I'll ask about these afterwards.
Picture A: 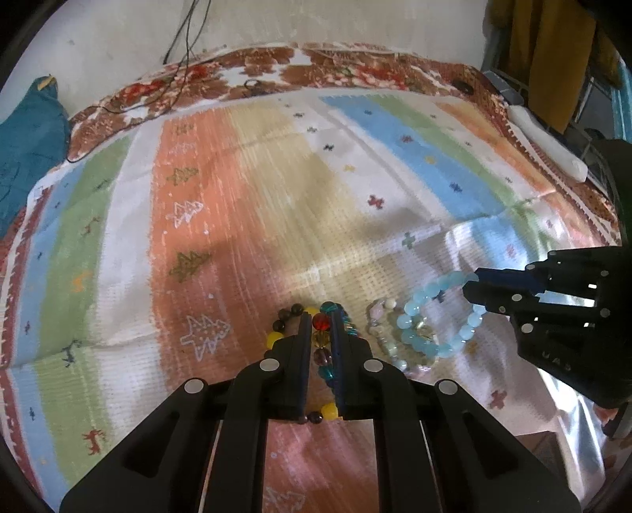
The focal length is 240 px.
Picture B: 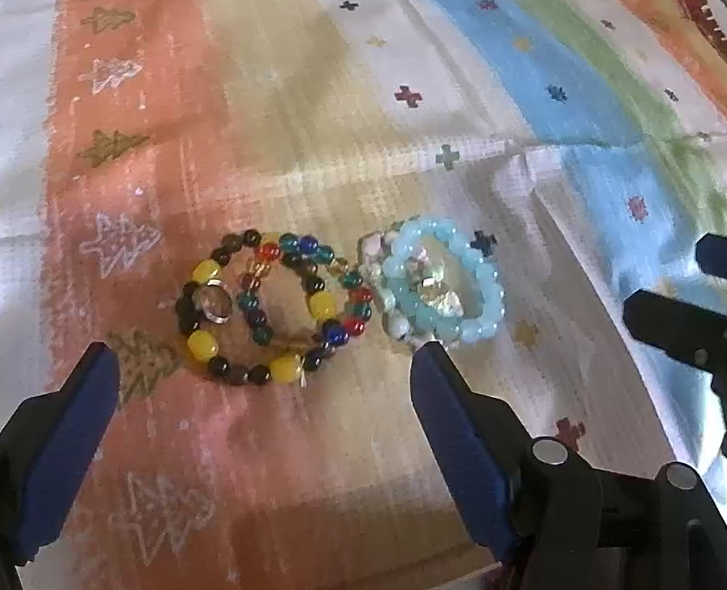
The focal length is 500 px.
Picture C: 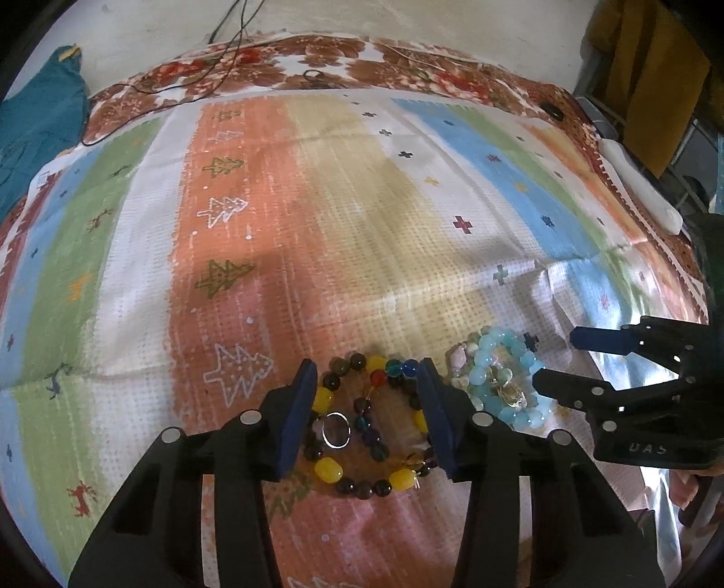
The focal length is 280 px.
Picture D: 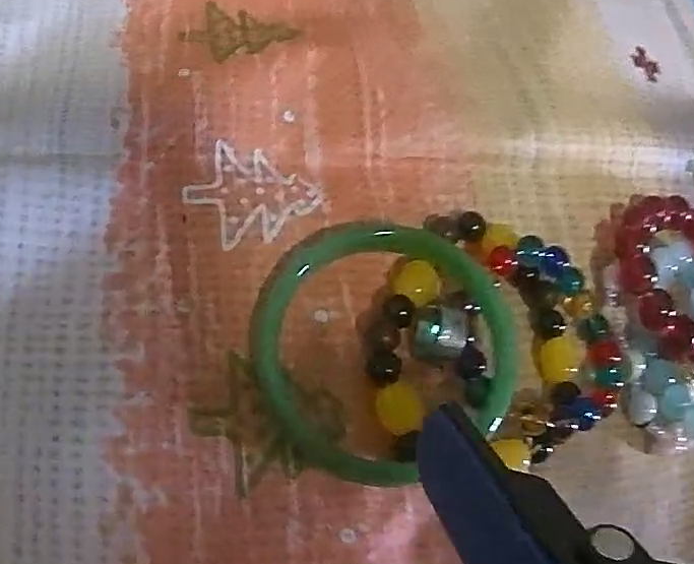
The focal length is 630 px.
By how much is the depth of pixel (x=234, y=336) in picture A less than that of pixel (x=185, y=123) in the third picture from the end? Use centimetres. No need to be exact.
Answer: 10
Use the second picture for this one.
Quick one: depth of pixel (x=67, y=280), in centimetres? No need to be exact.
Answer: 21
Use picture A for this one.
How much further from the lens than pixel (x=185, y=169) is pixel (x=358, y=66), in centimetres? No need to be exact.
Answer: 28
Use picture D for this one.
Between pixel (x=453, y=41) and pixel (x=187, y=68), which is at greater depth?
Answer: pixel (x=453, y=41)
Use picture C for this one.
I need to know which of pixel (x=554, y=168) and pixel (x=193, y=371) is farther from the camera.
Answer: pixel (x=554, y=168)
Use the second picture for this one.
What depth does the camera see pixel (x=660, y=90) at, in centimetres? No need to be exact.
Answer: 42
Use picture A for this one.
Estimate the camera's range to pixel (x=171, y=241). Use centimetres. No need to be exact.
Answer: 20
